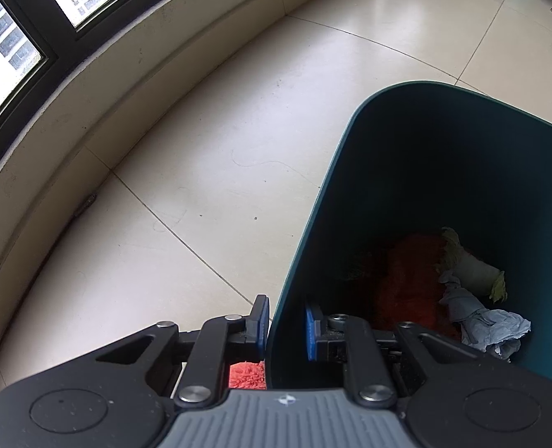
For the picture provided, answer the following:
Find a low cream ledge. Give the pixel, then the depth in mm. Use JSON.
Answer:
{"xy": [95, 118], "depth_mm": 548}

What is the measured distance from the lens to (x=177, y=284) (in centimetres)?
48.9

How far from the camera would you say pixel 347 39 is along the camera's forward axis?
64.3 cm

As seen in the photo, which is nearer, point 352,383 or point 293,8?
point 352,383

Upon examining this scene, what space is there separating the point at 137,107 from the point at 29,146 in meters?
0.26

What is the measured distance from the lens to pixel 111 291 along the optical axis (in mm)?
511

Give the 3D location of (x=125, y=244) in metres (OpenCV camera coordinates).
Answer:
(-0.284, 0.037, 0.542)

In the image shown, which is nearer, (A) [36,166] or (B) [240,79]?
(A) [36,166]

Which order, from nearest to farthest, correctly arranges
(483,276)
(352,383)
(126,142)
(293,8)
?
1. (352,383)
2. (483,276)
3. (126,142)
4. (293,8)

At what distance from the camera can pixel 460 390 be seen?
5.5 cm

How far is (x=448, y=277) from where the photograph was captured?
0.985 ft

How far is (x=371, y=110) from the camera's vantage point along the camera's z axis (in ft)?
0.61

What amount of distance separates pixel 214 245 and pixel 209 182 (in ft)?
0.41

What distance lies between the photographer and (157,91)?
62.3cm

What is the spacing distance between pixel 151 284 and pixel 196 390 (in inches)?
18.90

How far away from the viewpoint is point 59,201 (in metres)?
0.57

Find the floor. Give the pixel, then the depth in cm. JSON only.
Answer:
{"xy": [215, 127], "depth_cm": 60.4}

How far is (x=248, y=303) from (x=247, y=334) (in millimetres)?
360

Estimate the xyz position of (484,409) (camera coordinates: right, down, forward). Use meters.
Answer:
(0.044, 0.040, 0.047)
